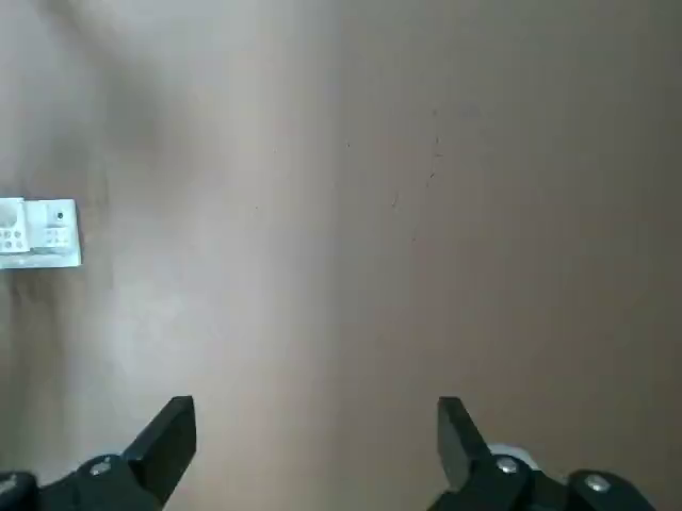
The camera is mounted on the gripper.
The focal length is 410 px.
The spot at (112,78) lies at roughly 58.6 centimeters from the camera.
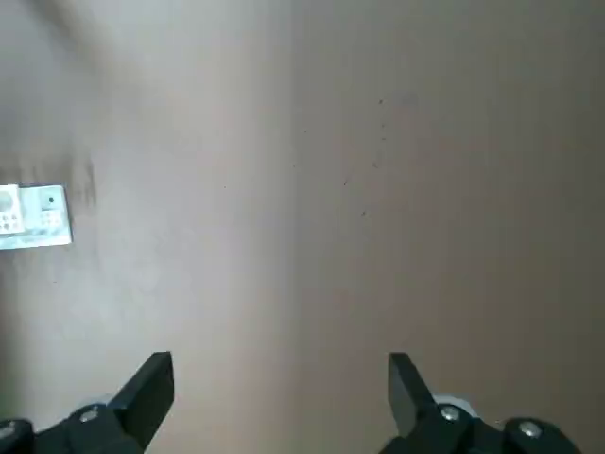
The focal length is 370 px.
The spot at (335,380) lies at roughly 61.9 centimeters from the camera.
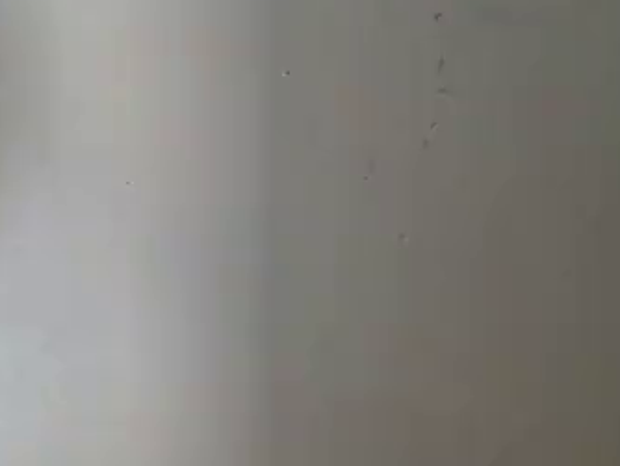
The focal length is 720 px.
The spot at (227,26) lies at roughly 58.1 centimeters from the camera.
